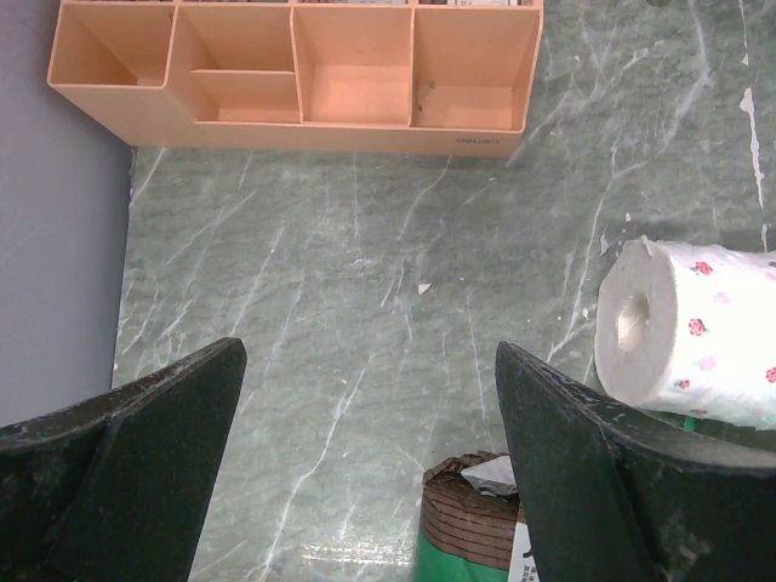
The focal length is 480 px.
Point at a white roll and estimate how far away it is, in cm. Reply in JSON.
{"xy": [685, 321], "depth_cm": 24.8}
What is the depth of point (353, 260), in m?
0.375
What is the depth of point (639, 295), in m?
0.292
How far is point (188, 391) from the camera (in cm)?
11.1
